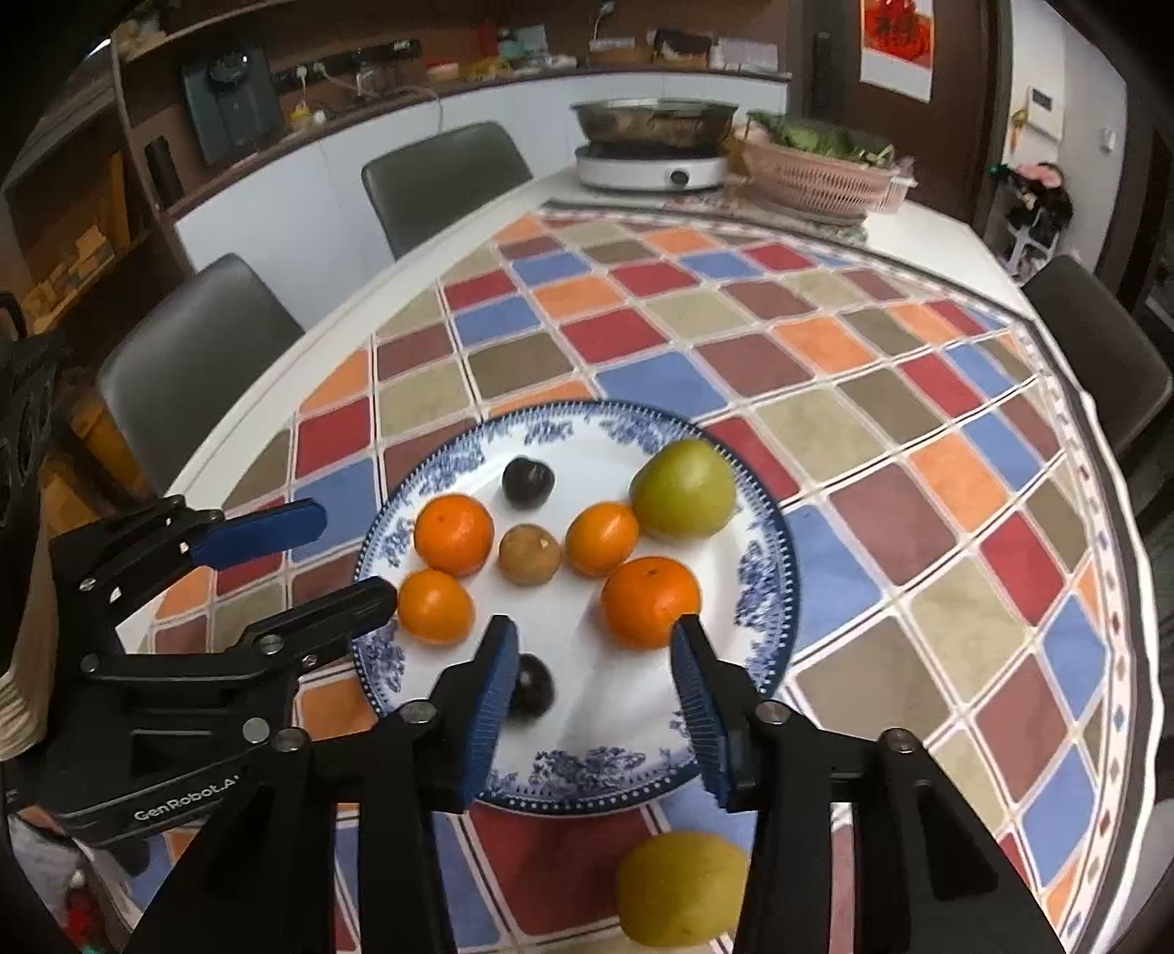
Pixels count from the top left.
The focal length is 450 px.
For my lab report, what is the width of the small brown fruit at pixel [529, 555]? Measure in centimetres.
around 2.8 centimetres
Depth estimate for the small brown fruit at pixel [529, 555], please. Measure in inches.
around 7.8 inches
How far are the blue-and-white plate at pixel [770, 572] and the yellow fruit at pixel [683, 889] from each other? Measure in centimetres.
around 14.0 centimetres
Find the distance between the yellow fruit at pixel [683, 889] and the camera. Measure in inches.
around 3.9 inches
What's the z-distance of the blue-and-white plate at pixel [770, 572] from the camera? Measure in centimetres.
around 19.5 centimetres
